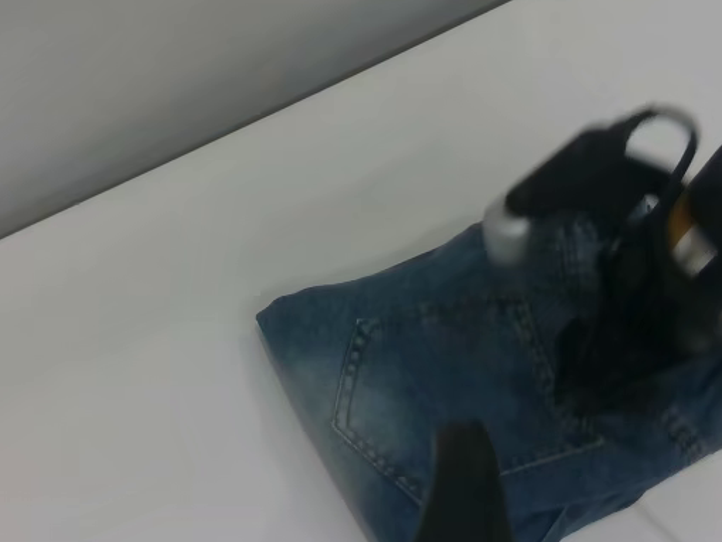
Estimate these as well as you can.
Measured from the camera, the point at (388, 204) is 57.6 cm away.
From the lens, the point at (718, 404) is about 47.4 cm away.
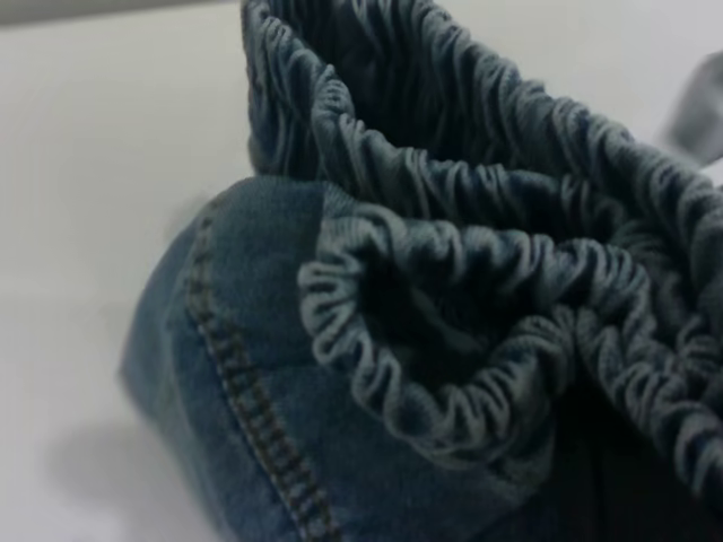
Measured from the camera, the point at (18, 273) is 30.5 cm away.
From the lens, the point at (58, 200) is about 32.3 cm away.
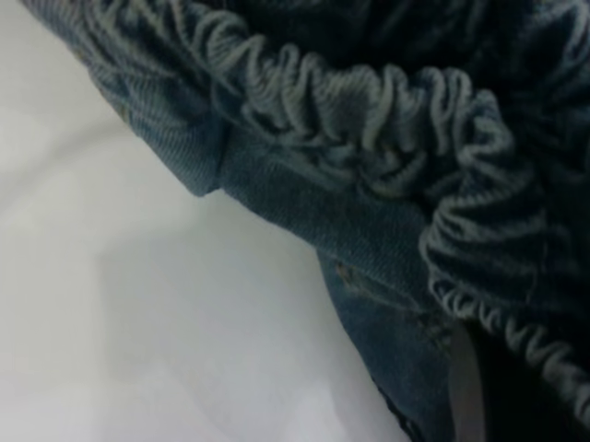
Measured from the camera, the point at (84, 355) is 17.3 cm away.
From the lens, the point at (480, 354) is about 10.8 cm away.
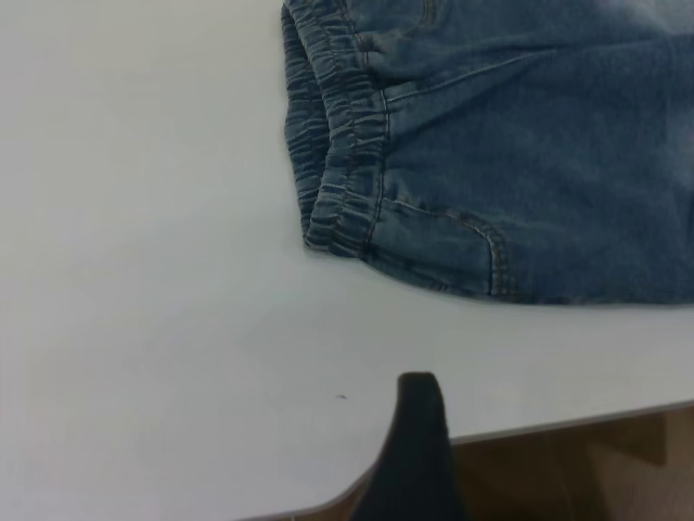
Measured from the camera, the point at (216, 403) is 39.7 cm away.
From the lens, the point at (112, 502) is about 36.8 cm away.
